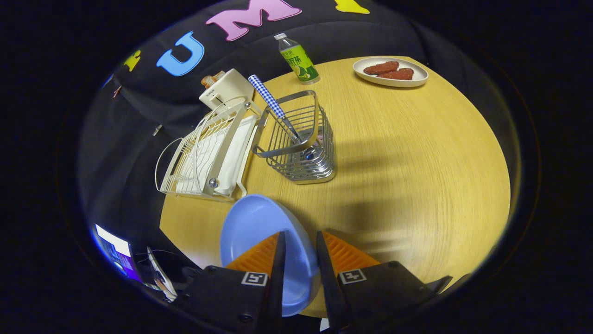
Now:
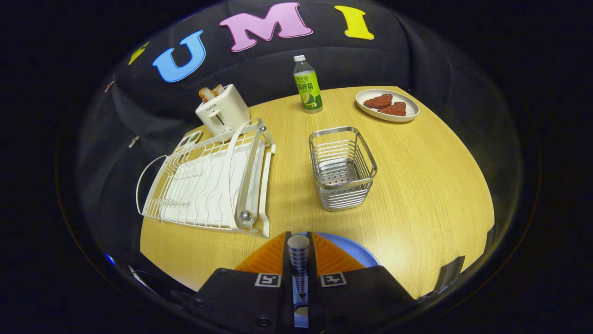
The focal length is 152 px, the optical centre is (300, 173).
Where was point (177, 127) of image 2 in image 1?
[196, 112]
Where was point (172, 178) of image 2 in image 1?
[187, 157]
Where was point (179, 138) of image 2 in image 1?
[199, 121]
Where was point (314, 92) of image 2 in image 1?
[303, 64]
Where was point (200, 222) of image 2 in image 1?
[198, 192]
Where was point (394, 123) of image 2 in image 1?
[396, 88]
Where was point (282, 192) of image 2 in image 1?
[262, 163]
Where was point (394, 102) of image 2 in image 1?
[399, 68]
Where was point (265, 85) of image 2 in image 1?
[268, 64]
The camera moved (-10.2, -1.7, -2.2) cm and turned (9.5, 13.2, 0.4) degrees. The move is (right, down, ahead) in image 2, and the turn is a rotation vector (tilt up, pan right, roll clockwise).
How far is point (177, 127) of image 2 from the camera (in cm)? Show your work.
Match in image 1: (196, 112)
Lens distortion: too large to triangulate
Estimated depth ≈ 62.6 cm
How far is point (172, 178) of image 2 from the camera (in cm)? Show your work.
Match in image 1: (187, 157)
Lens distortion: too large to triangulate
Estimated depth ≈ 39.8 cm
